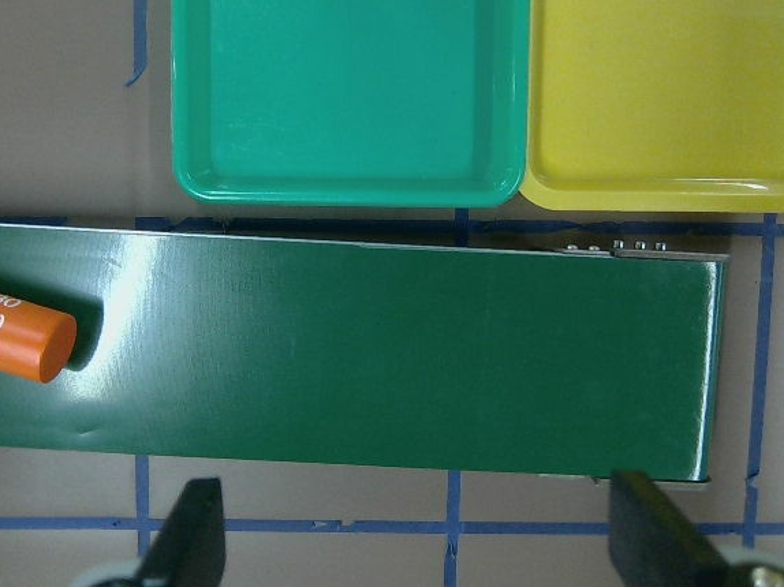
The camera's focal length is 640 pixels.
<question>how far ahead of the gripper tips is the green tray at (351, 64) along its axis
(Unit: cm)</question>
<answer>around 32.9 centimeters</answer>
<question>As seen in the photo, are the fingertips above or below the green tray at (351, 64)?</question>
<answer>below</answer>
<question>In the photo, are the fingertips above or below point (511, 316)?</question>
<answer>below</answer>
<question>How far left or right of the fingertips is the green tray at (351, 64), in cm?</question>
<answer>left 2.3 centimeters</answer>
